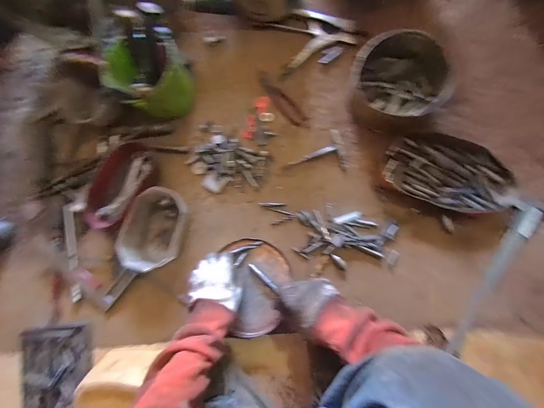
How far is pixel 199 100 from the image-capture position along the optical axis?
0.593 meters

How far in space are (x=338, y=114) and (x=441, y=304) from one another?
480 mm

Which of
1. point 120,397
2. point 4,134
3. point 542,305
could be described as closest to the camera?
point 120,397

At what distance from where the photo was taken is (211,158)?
57.6 centimetres

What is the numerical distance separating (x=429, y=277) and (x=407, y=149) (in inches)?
11.29

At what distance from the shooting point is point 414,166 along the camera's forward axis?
519mm

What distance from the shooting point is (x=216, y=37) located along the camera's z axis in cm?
58.2

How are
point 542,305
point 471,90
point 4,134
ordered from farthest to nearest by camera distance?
point 4,134 → point 471,90 → point 542,305

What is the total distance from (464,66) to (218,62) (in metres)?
0.596

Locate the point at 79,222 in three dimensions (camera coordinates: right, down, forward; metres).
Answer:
(-0.482, 0.046, 0.581)

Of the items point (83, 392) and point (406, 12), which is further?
point (406, 12)

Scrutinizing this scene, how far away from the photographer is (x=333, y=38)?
1.827ft

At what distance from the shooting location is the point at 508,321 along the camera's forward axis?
18.78 inches

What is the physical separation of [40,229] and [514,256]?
1101mm

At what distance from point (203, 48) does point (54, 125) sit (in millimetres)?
413

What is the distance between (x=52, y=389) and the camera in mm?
500

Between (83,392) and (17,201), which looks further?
(17,201)

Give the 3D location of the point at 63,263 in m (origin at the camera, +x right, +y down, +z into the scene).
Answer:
(-0.500, 0.142, 0.556)

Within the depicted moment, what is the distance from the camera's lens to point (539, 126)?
49.0 cm

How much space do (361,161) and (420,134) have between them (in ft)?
0.449

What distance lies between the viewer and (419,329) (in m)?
0.484

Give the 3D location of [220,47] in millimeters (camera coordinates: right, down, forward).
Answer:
(-130, -396, 588)

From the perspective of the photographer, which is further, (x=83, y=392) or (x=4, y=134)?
(x=4, y=134)
